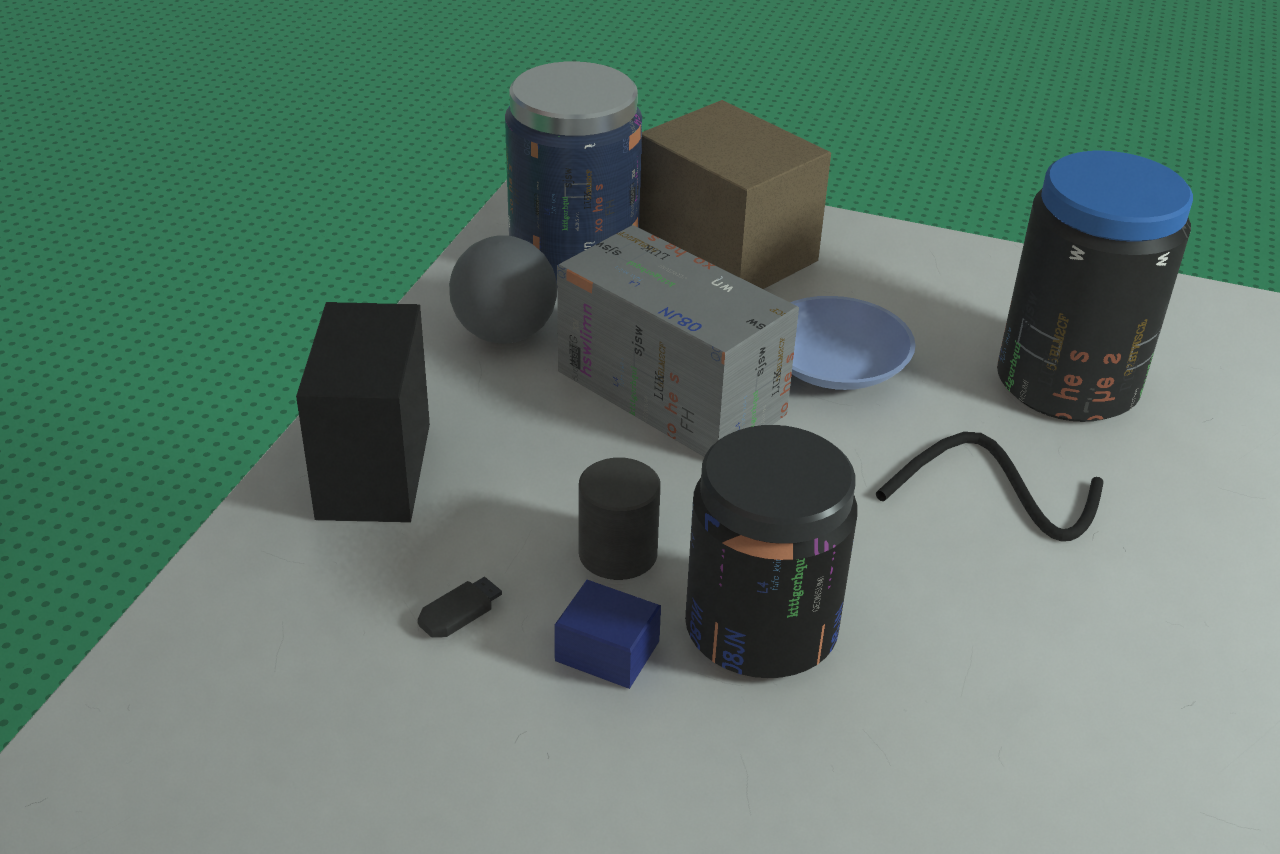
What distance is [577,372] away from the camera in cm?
87.7

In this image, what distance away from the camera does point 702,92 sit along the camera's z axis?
316.9 centimetres

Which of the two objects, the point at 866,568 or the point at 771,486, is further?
the point at 866,568

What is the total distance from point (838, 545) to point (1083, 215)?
262 millimetres

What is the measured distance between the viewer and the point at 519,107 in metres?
0.898

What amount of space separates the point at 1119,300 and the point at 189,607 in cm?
52.2

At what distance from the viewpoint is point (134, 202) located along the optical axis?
8.971 feet

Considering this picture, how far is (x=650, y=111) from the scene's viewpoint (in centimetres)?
309.0

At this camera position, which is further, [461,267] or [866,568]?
[461,267]

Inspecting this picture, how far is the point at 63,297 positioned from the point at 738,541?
2115 millimetres

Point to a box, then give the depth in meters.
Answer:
(365, 412), 0.733 meters

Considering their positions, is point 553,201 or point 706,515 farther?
point 553,201

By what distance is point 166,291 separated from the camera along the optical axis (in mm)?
2501

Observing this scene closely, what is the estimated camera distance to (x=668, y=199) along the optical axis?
96.5 centimetres

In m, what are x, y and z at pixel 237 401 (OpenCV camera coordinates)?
(-0.626, -0.040, 2.264)

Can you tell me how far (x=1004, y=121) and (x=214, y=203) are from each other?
163.3cm

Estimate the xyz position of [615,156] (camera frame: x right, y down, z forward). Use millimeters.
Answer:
(-15, -169, 907)

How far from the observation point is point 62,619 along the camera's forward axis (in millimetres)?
1892
